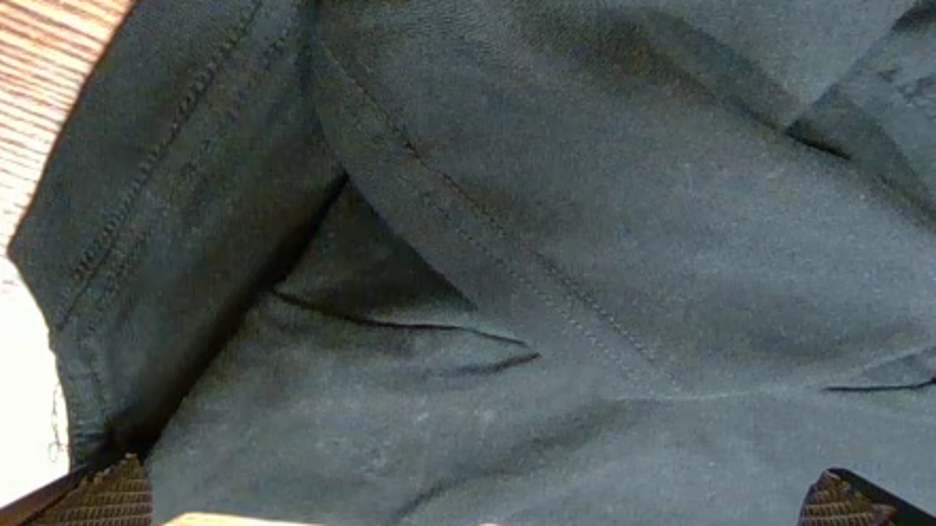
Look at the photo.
### Does the end effector need a leftward or rightward shift to align with the fabric @ x=593, y=206?
1) left
2) right
2

### How much approach distance remains between the fingertips and the fabric @ x=593, y=206?
1) 16.0 cm
2) 4.7 cm
3) 8.7 cm
4) 2.6 cm
3

